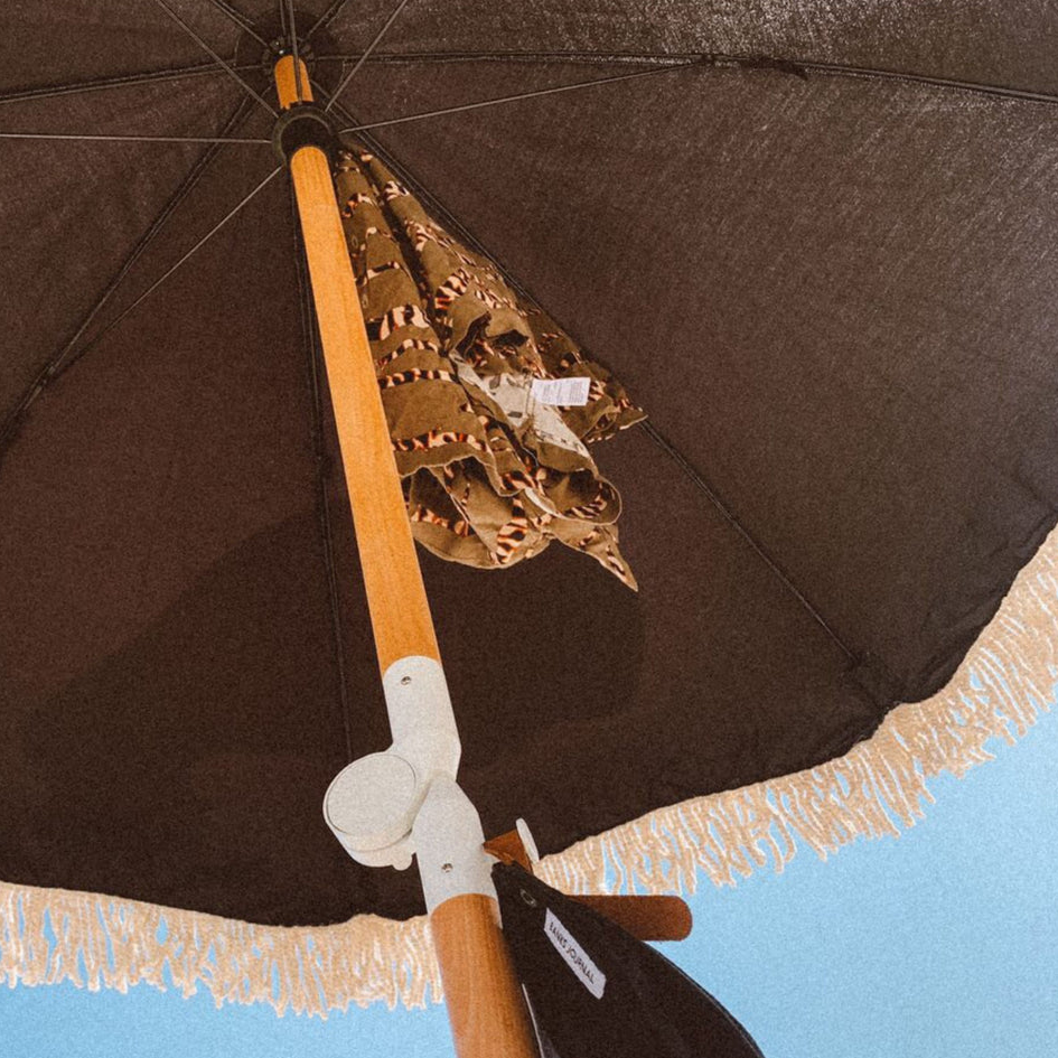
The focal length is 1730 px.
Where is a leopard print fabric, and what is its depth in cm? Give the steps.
Location: (475, 389)
Edge pixels: (346, 147), (633, 586)
Span in the image = √((633 − 346)² + (586 − 147)²) = 524 px
Physical span ≈ 47.3 cm
Depth = focal length × physical span ÷ span in the image = 1730 × 47.3 ÷ 524 = 156.2 cm
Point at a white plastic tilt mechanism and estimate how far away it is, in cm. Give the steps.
Location: (398, 770)
Edge pixels: (359, 861), (438, 665)
Span in the image = √((438 − 359)² + (861 − 665)²) = 211 px
Physical span ≈ 13.6 cm
Depth = focal length × physical span ÷ span in the image = 1730 × 13.6 ÷ 211 = 111.5 cm
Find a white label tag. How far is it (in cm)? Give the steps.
Location: (574, 956)
Edge pixels: (546, 911), (602, 993)
Span in the image = √((602 − 546)² + (993 − 911)²) = 99 px
Physical span ≈ 5.7 cm
Depth = focal length × physical span ÷ span in the image = 1730 × 5.7 ÷ 99 = 99.6 cm
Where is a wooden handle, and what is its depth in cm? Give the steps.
Location: (361, 411)
Edge pixels: (286, 56), (410, 653)
Span in the image = √((410 − 286)² + (653 − 56)²) = 610 px
Physical span ≈ 46.5 cm
Depth = focal length × physical span ÷ span in the image = 1730 × 46.5 ÷ 610 = 131.9 cm
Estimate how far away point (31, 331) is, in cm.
176.0
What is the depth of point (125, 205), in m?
1.788
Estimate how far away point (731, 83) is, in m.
1.729
